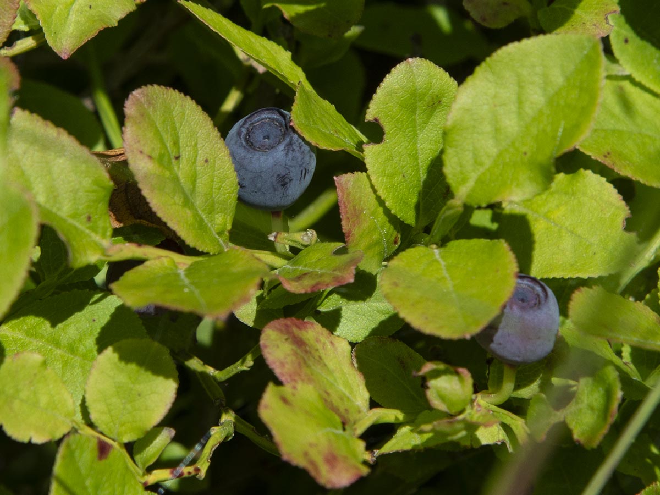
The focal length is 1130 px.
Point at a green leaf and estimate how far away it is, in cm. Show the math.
Location: (521, 116)
Edges: (456, 197), (587, 36)
Size in the image = √((587 − 456)² + (197 − 36)²) = 208 px
Physical size ≈ 1.5 cm
Distance = focal length × physical size ÷ size in the image = 1130 × 1.5 ÷ 208 = 8.1 cm
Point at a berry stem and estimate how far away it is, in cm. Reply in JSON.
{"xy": [279, 227], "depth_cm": 9.8}
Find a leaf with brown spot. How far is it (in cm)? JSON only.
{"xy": [316, 364], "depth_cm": 8.6}
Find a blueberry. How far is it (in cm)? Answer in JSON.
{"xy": [269, 159], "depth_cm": 9.0}
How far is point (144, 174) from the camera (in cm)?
8.3
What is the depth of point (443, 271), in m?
0.082
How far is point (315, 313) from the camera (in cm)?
9.6
